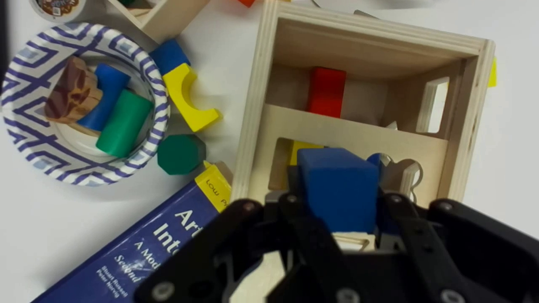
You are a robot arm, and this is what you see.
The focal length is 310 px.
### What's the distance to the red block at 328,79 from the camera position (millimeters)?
~271 millimeters.

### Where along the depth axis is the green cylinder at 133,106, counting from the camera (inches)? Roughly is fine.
~11 inches.

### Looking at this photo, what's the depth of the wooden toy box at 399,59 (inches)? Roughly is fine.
~8 inches.

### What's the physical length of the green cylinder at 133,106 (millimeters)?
~60 millimeters.

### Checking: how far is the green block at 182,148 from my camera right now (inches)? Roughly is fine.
~11 inches.

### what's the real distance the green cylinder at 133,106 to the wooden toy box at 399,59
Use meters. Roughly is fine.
~0.23 meters.

